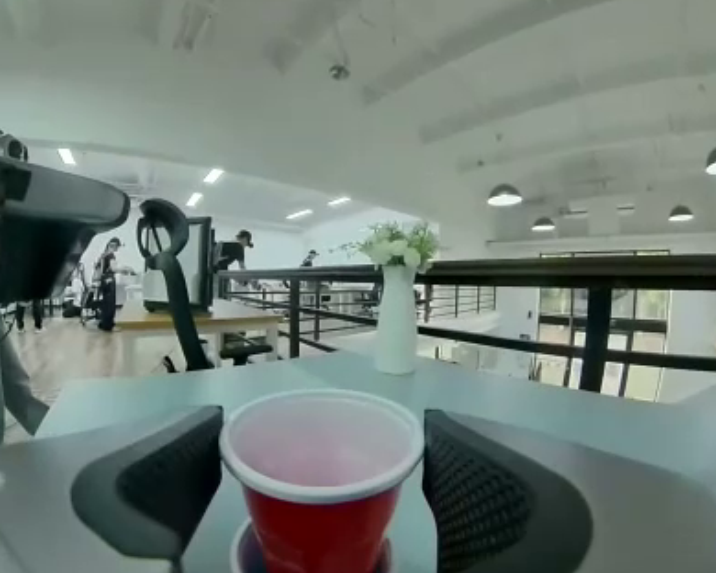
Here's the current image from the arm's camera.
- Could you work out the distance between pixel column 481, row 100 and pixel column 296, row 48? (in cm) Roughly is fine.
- Roughly 278 cm
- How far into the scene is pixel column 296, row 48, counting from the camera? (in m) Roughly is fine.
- Roughly 2.49 m
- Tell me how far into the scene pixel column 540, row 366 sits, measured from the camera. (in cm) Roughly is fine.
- Roughly 652 cm
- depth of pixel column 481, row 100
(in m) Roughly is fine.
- Roughly 3.58 m
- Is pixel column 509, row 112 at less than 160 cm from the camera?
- No
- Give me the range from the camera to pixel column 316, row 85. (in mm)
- Roughly 3183 mm
